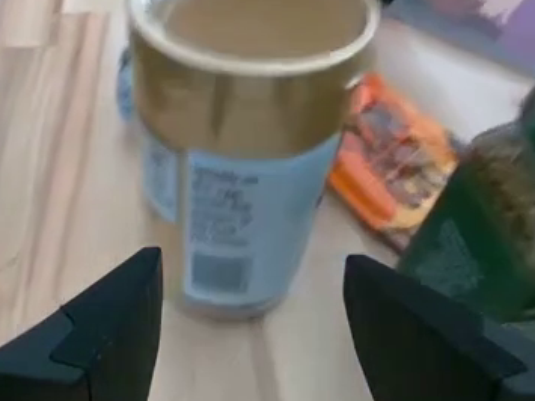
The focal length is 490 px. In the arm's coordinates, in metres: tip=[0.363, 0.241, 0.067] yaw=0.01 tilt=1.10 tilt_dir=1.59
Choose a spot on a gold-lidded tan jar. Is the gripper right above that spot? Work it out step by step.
Gold-lidded tan jar: at (240, 127)
Spot straight below the gripper: (249, 389)
Error right in the image ≈ -0.004 m
Error up in the image ≈ 0.020 m
Image right, in the arm's axes = (cos(yaw), sin(yaw)) = (cos(0.01), sin(0.01)) = (1.000, 0.010)
Image up, in the arm's axes = (-sin(yaw), cos(yaw)) = (-0.010, 1.000)
Move = error right × image right + error up × image up = -0.004 × (1.000, 0.010) + 0.020 × (-0.010, 1.000) = (-0.004, 0.020) m
Goal = tip + move = (0.363, 0.241) + (-0.004, 0.020) = (0.359, 0.261) m
Distance to move = √((-0.004)² + 0.020²) = 0.02040 m
Lined up (within 0.02 m)? 0.02040 ≥ 0.02, so no
